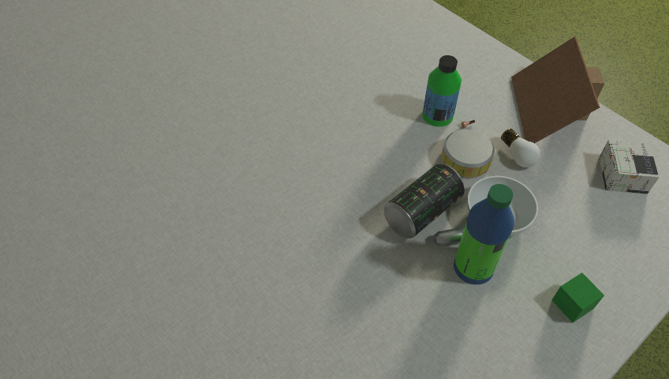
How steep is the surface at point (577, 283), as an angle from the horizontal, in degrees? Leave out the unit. 0
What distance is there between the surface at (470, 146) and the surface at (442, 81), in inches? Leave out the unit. 4.7
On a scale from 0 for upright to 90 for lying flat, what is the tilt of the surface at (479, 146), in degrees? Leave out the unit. 90
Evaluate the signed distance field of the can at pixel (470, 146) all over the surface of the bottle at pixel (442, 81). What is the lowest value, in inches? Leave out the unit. 1.6
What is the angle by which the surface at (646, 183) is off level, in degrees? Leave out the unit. 90
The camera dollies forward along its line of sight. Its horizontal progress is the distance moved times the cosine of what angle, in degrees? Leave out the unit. 53
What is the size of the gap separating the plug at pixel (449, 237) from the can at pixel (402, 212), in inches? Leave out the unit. 0.7
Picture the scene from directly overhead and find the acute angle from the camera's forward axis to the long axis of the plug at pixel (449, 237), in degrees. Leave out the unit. 78
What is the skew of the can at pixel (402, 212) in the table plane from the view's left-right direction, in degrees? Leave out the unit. 43
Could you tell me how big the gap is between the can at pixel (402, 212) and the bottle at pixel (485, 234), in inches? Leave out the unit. 2.3
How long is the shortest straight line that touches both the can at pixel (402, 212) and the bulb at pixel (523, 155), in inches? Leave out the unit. 4.9
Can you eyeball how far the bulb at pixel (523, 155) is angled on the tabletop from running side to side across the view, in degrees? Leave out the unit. 61
